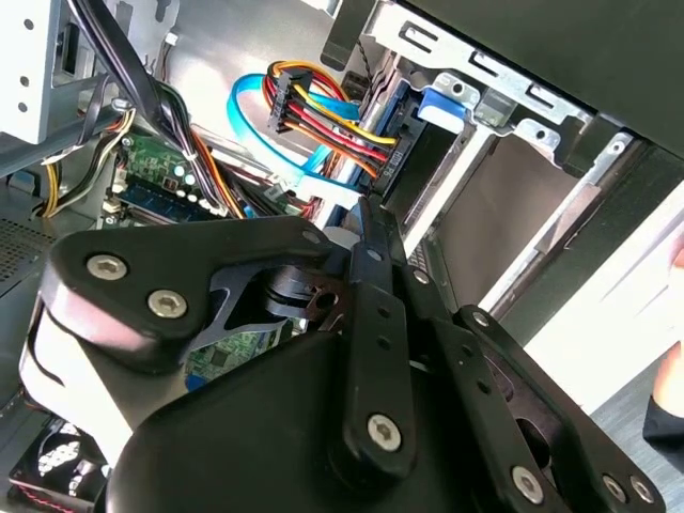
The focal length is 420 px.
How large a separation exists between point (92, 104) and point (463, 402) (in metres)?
0.251

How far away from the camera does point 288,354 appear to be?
81 mm

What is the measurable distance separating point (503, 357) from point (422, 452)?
0.045 m

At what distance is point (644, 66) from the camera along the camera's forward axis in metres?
0.128

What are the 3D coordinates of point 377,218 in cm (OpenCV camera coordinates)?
(1.3, -1.2, 14.8)

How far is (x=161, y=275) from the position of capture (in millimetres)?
78

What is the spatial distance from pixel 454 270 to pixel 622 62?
167mm

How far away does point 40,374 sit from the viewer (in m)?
0.079

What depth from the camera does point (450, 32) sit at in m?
0.130

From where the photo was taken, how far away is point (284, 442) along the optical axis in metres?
0.064

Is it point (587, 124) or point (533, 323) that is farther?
point (533, 323)

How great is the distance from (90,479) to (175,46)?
33.0 centimetres

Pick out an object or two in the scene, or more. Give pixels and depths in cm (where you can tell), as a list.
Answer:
- disk (399, 144): 16.1 cm
- flat blue cable (268, 140)

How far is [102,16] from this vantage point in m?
0.173

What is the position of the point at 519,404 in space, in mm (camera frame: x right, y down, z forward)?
(44, 37, 102)

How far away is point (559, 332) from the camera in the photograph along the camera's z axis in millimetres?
403

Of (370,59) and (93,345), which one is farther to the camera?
(370,59)
